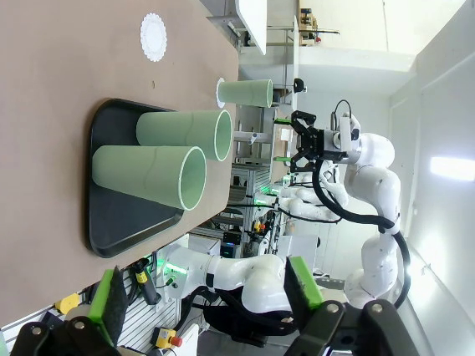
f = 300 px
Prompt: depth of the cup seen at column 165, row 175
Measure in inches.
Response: 14.7 in

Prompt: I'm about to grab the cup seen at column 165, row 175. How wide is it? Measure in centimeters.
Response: 7.1 cm

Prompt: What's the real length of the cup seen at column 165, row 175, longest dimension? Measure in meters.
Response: 0.170 m

